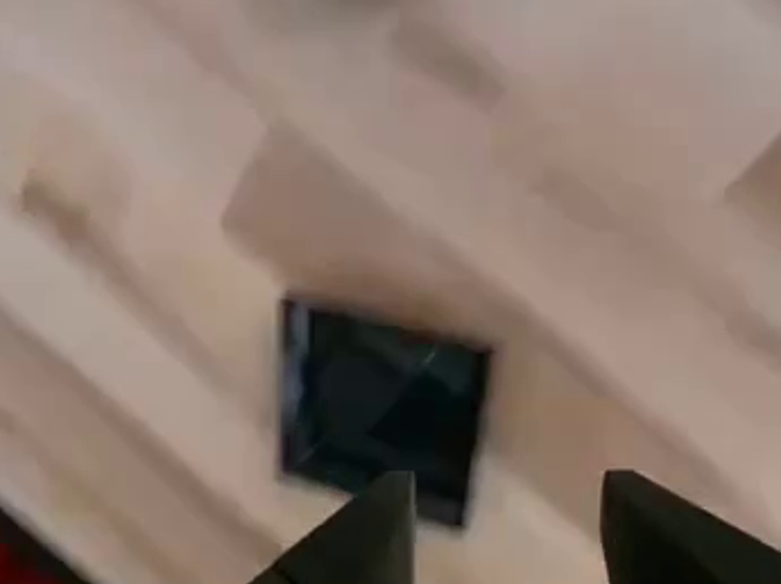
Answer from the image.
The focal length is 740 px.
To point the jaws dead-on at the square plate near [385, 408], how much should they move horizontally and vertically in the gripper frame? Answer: To center the square plate near [385, 408] on the tool axis, the gripper moves 3.0 centimeters left and 3.4 centimeters down.
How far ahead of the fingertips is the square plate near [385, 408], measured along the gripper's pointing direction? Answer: The gripper's remaining advance to be level with the square plate is 11.1 centimeters.
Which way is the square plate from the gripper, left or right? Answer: In this image, the square plate sits on the gripper's left.
